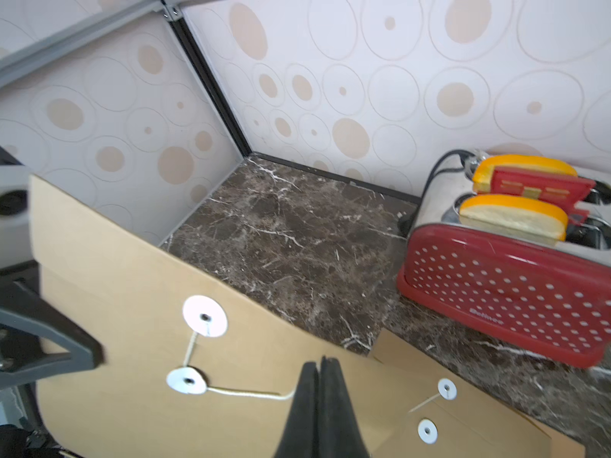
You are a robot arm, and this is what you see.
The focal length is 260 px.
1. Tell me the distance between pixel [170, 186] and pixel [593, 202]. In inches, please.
35.2 in
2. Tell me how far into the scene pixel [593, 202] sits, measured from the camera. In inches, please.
10.9 in
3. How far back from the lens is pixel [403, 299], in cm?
46.2 cm
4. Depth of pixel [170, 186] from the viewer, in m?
0.784 m
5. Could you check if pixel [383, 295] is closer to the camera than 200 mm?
no
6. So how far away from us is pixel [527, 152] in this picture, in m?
0.405 m
